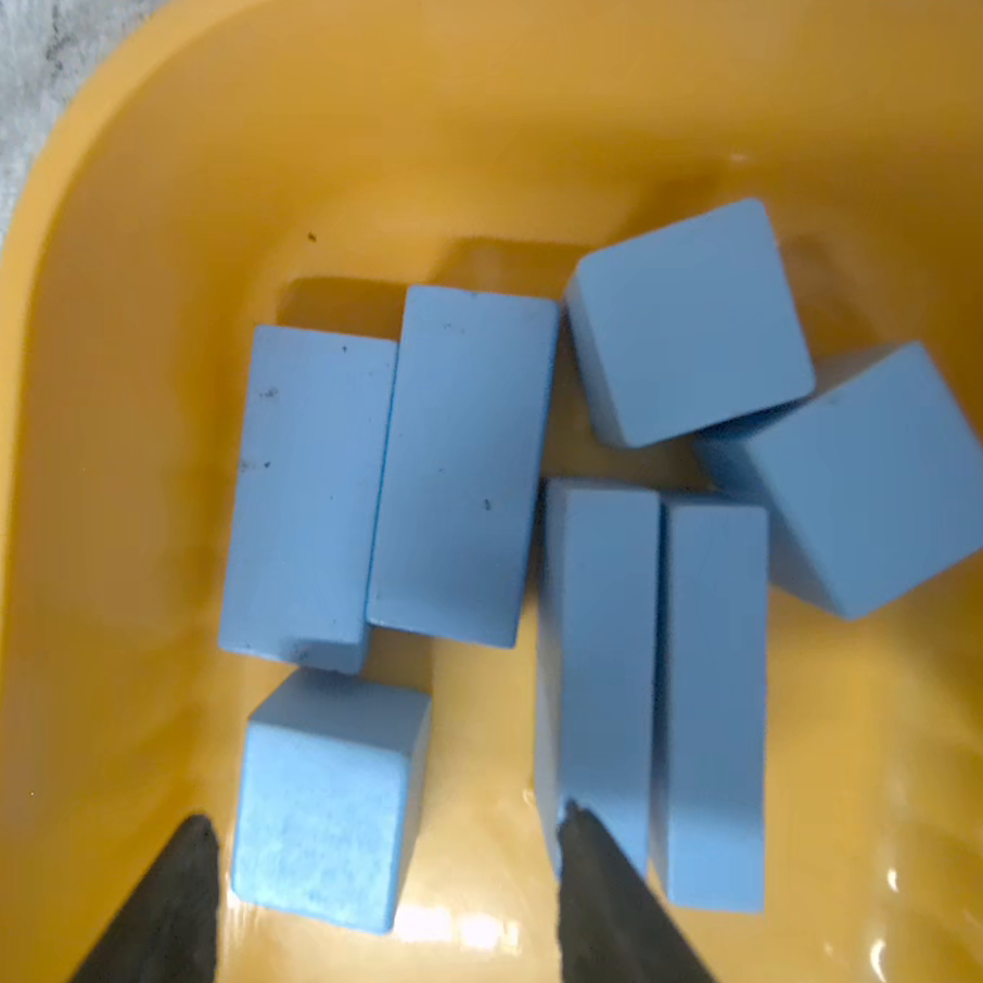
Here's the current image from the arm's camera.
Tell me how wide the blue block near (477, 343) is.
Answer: 2.8 centimeters
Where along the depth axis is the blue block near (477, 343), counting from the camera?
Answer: 13.3 centimeters
